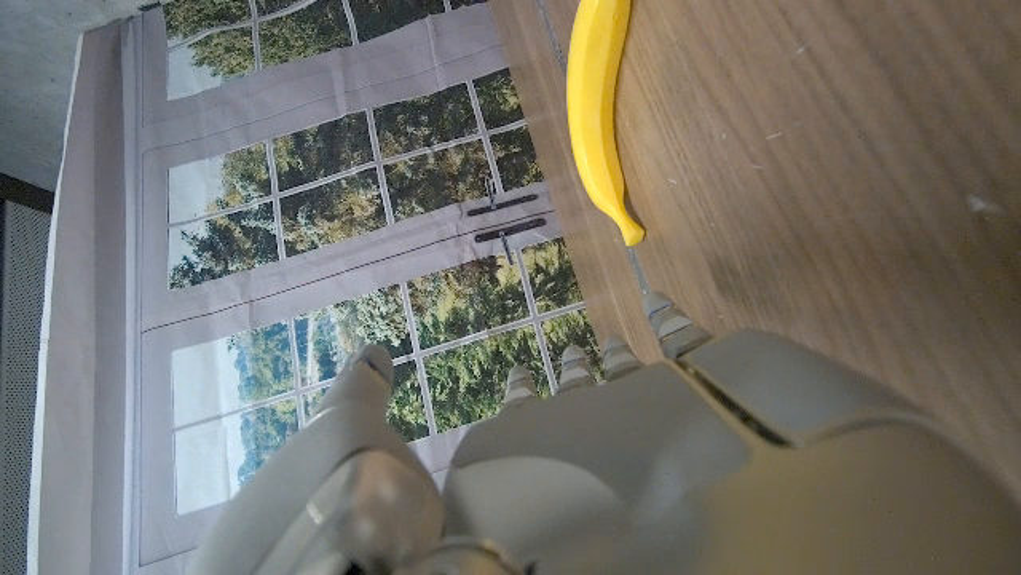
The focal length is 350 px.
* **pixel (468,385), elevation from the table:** 8 in
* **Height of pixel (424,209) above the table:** 9 in
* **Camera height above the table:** 5 in
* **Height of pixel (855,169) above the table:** 0 in
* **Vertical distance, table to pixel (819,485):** 3 in
